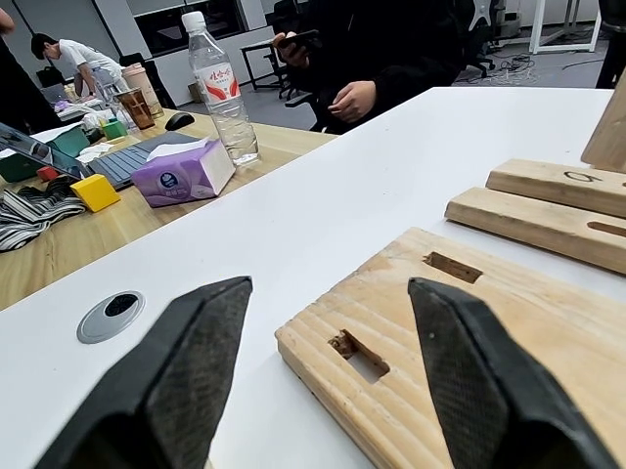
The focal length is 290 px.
The camera's distance to the spot at pixel (x=61, y=199) comes out to 0.545 m.
Of the spot at pixel (x=387, y=167) and the spot at pixel (x=116, y=163), the one sitting further away is the spot at pixel (x=116, y=163).
The range from the camera to the spot at pixel (x=221, y=285) is 0.083 m.
Along the camera's viewing axis, the spot at pixel (x=414, y=405) is 0.138 m out.
The spot at pixel (x=39, y=419) and the spot at pixel (x=414, y=405) are 0.258 m apart.
The spot at pixel (x=135, y=236) and the spot at pixel (x=39, y=419) differ in depth, and the closer of them is the spot at pixel (x=39, y=419).
